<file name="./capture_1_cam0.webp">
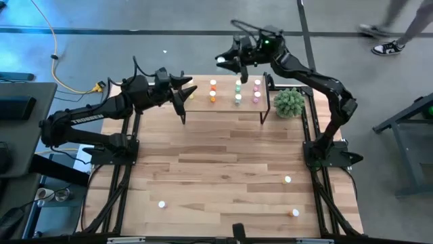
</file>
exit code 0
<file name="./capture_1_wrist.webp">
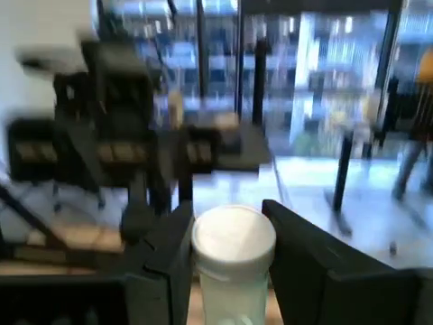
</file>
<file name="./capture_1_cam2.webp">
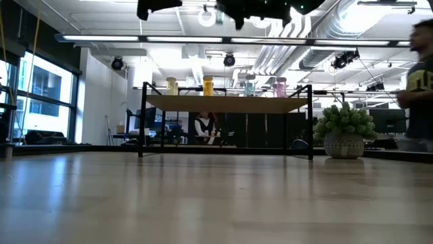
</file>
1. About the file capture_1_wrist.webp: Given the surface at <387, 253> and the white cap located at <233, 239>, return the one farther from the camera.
surface at <387, 253>
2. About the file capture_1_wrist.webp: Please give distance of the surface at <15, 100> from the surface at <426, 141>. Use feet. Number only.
11.5
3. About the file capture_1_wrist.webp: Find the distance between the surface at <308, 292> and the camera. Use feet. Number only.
0.2
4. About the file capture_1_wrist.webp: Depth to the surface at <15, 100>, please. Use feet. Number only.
9.2
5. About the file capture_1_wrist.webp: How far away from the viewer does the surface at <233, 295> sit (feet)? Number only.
0.3
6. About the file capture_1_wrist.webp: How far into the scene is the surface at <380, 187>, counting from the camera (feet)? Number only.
10.0
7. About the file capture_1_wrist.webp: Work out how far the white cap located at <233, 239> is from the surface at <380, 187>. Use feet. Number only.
11.2
